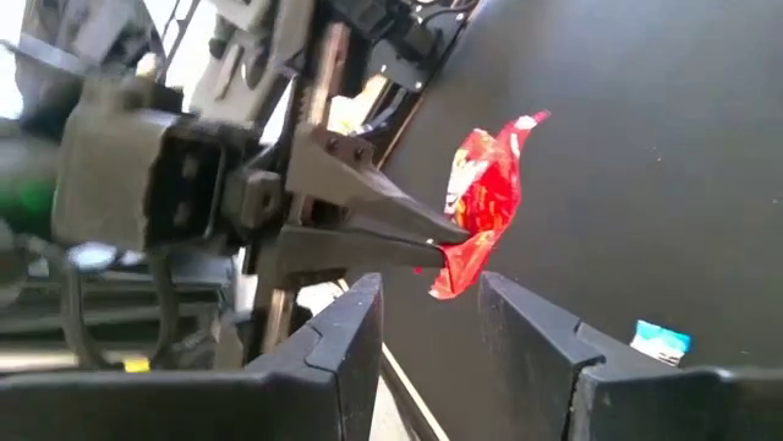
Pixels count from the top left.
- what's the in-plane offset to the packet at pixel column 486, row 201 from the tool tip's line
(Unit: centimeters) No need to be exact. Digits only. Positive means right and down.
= (2, -1)
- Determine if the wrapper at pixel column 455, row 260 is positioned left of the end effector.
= no
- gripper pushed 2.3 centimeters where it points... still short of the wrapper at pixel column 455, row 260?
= yes
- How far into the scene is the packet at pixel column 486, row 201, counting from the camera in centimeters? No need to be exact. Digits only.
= 15
